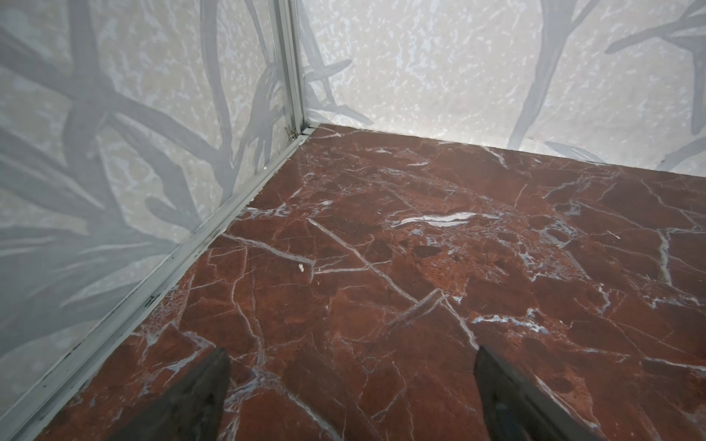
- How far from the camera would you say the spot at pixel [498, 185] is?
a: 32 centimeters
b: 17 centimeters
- a
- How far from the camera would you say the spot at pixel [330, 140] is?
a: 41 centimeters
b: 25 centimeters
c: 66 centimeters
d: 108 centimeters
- a
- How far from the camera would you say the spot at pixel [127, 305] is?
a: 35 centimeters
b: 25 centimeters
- b
